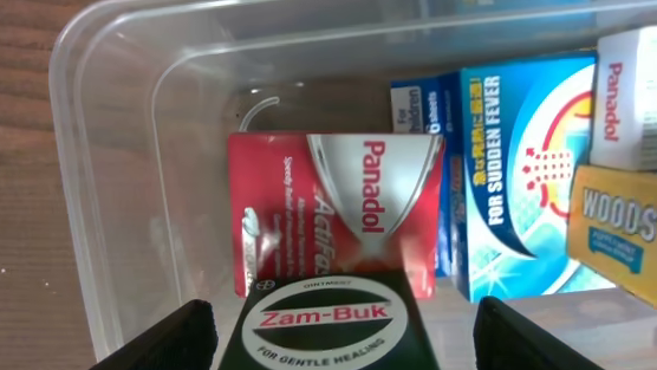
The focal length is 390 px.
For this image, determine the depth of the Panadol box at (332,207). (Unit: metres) about 0.158 m
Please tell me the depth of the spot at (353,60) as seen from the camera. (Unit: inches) about 7.1 in
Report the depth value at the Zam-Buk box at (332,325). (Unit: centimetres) about 12.7 cm
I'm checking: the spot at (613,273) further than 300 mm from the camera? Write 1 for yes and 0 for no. 0
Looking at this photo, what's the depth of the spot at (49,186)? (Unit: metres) about 0.191 m
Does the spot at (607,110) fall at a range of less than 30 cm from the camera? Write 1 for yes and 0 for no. 1
